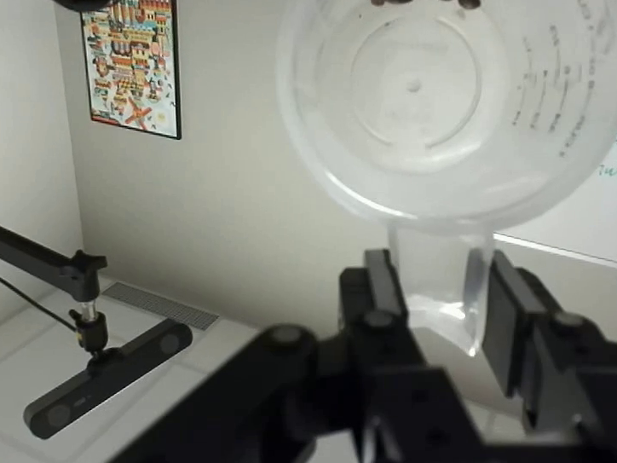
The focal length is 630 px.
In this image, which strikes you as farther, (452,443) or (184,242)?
(184,242)

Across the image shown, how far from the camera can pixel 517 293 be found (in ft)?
0.458

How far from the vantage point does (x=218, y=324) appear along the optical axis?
3284 mm

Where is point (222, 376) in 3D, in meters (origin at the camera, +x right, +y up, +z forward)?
(-0.015, -0.025, 0.109)

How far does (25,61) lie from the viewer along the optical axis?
2.822 meters

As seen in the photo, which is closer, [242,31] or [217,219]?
[242,31]

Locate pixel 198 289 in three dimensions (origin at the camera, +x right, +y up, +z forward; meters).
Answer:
(-0.581, -0.304, 3.300)

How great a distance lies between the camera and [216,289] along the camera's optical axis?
324.1 centimetres

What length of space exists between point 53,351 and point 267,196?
4.134ft

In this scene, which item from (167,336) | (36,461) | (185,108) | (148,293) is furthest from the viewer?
(148,293)

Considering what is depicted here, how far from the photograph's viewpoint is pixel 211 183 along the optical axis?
2953 mm

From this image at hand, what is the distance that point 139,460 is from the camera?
9.1cm

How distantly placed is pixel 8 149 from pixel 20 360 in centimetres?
96.7

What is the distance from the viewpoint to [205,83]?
272.7 cm

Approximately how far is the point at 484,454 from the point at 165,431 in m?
0.047

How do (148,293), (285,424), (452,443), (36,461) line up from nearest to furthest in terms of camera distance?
(452,443), (285,424), (36,461), (148,293)

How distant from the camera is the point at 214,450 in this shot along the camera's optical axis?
93mm

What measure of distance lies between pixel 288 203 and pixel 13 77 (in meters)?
1.346

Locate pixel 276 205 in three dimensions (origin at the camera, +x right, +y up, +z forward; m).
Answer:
(-0.146, 0.121, 2.848)

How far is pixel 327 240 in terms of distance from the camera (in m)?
2.815

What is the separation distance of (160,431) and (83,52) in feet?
10.347

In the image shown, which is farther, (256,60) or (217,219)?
(217,219)

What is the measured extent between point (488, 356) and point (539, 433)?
0.108ft
